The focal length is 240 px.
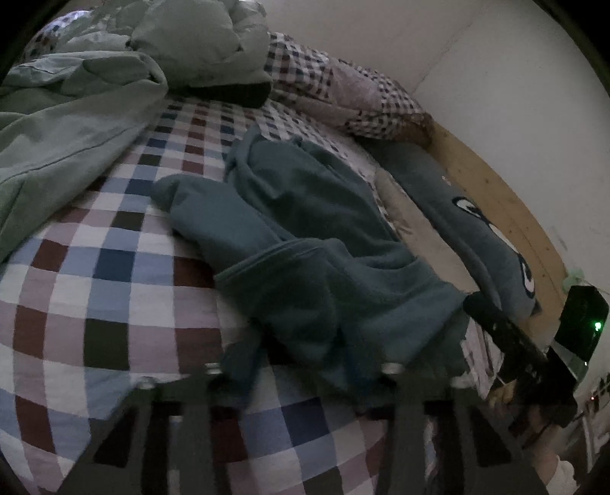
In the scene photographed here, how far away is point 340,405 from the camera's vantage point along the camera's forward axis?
124mm

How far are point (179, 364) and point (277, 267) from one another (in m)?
0.067

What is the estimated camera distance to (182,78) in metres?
0.266

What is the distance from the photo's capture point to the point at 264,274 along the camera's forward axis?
0.358 ft

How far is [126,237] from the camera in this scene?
121 mm

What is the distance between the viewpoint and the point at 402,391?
0.208 feet

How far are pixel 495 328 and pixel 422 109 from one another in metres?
1.124

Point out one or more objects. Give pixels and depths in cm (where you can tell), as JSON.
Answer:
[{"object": "pale green duvet", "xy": [76, 107]}, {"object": "wooden bed rail", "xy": [495, 198], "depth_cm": 73.6}, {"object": "checked bed sheet", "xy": [95, 286]}, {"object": "crumpled teal fleece garment", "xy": [305, 229], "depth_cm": 16.6}]

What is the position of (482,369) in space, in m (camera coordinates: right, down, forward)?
(0.327, 0.190, 0.293)

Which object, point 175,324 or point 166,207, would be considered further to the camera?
point 166,207

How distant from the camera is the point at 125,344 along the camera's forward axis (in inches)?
3.25

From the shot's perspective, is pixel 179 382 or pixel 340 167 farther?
pixel 340 167

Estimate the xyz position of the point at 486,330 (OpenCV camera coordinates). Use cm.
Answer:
(15.3, 5.4, 14.2)

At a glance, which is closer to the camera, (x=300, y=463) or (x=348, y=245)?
(x=300, y=463)

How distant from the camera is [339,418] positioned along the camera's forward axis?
0.385 feet

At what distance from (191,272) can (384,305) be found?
0.119m

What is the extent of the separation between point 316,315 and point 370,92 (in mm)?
923

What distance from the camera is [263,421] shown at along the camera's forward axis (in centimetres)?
9.7
